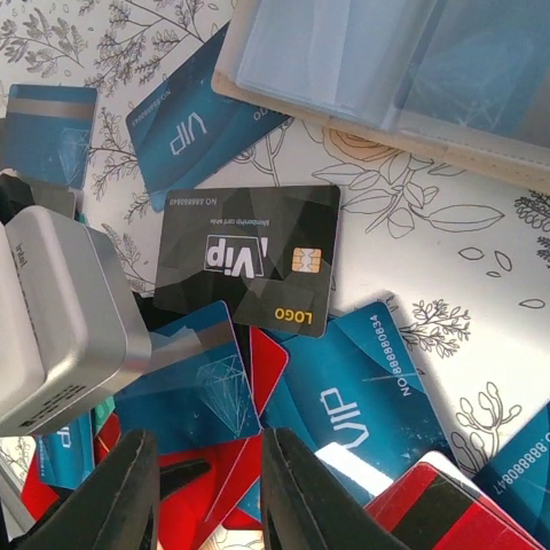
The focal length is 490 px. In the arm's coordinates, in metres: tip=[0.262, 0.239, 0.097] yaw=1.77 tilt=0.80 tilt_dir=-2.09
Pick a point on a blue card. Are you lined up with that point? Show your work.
Blue card: at (195, 126)
Going straight down, the gripper lands at: (376, 391)
Gap right in the picture ~ -0.079 m
Gap up in the picture ~ 0.106 m
Picture right, in the arm's axes = (cos(yaw), sin(yaw)) = (cos(1.77), sin(1.77)) = (-0.198, 0.980)
Picture up, in the arm's axes = (-sin(yaw), cos(yaw)) = (-0.980, -0.198)
Move = gap right * picture right + gap up * picture up = -0.079 * (-0.198, 0.980) + 0.106 * (-0.980, -0.198) = (-0.088, -0.098) m
New position = tip + move = (0.262, 0.239) + (-0.088, -0.098) = (0.174, 0.141) m
Distance to move = sqrt((-0.088)**2 + (-0.098)**2) = 0.132 m
Lined up (within 0.02 m)? 0.132 >= 0.02, so no
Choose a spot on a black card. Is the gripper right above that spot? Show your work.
Black card: at (249, 237)
Going straight down, the gripper lands at: (376, 391)
Gap right in the picture ~ -0.050 m
Gap up in the picture ~ 0.054 m
Picture right, in the arm's axes = (cos(yaw), sin(yaw)) = (cos(1.77), sin(1.77)) = (-0.198, 0.980)
Picture up, in the arm's axes = (-sin(yaw), cos(yaw)) = (-0.980, -0.198)
Move = gap right * picture right + gap up * picture up = -0.050 * (-0.198, 0.980) + 0.054 * (-0.980, -0.198) = (-0.043, -0.060) m
New position = tip + move = (0.262, 0.239) + (-0.043, -0.060) = (0.219, 0.179) m
Distance to move = sqrt((-0.043)**2 + (-0.060)**2) = 0.074 m
Lined up (within 0.02 m)? 0.074 >= 0.02, so no
